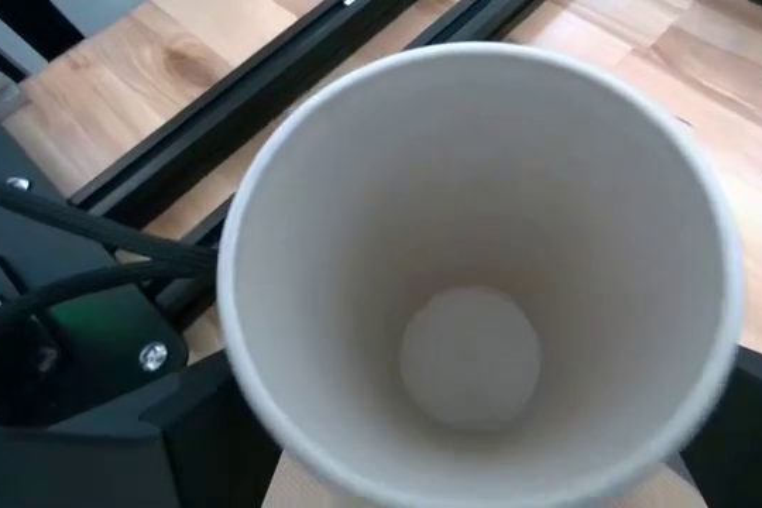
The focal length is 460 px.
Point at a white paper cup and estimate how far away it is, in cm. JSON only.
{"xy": [473, 254], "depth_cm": 14.4}
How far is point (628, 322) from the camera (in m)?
0.097
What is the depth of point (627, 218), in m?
0.094
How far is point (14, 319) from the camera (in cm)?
15.0
